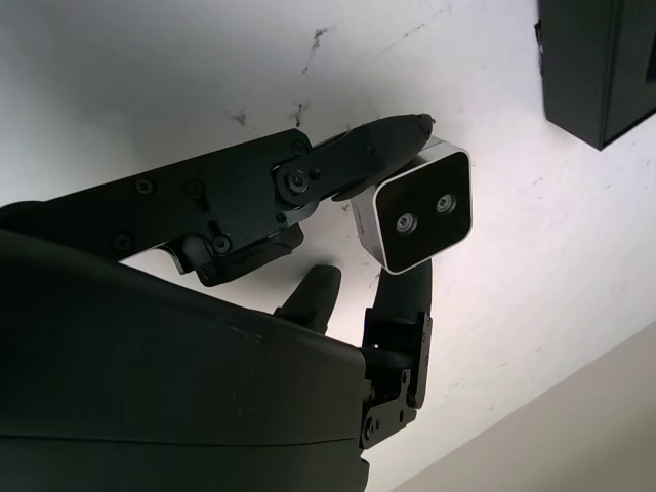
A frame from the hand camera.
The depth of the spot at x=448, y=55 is 16 cm.
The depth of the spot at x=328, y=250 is 20 cm.
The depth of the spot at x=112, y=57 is 12 cm.
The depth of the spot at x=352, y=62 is 15 cm.
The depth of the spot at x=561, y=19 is 16 cm.
